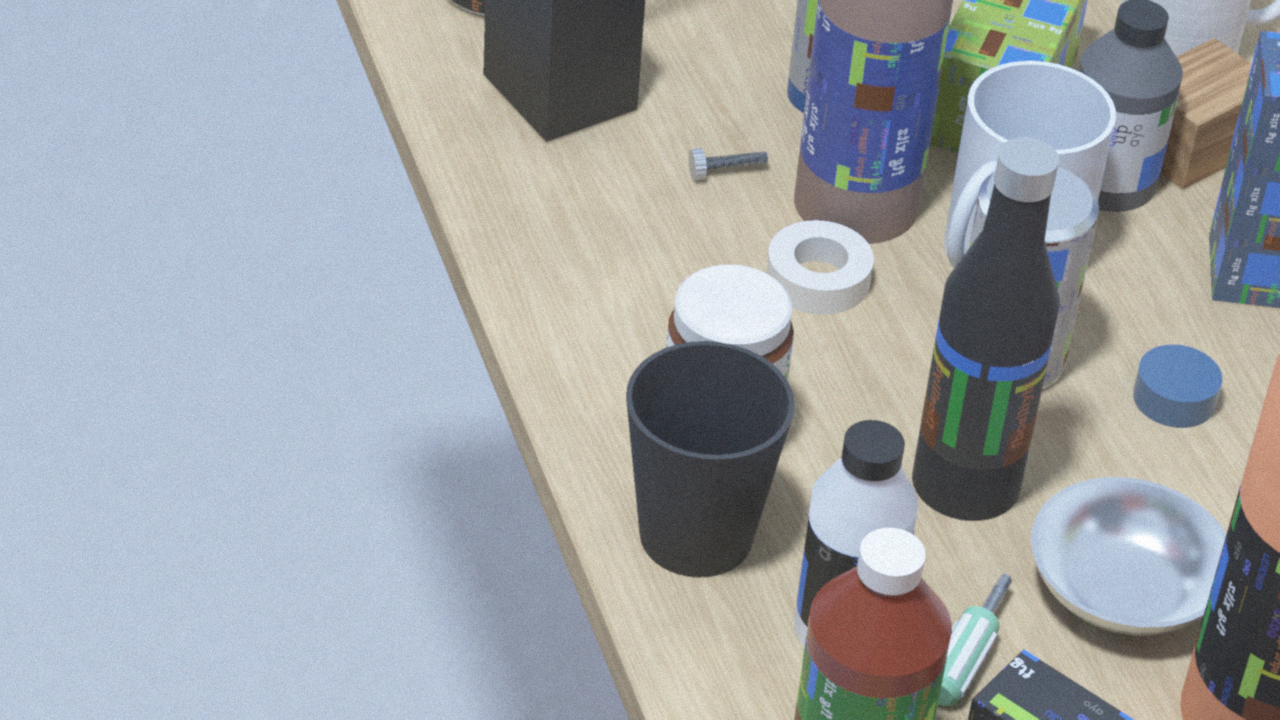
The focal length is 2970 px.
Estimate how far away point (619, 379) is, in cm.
167.1
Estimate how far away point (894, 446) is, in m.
1.45
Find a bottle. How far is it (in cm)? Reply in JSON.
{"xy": [992, 347], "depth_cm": 151.9}
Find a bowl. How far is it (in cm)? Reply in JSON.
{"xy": [1128, 554], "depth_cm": 159.0}
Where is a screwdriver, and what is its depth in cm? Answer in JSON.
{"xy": [971, 643], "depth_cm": 151.4}
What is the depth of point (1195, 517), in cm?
158.2
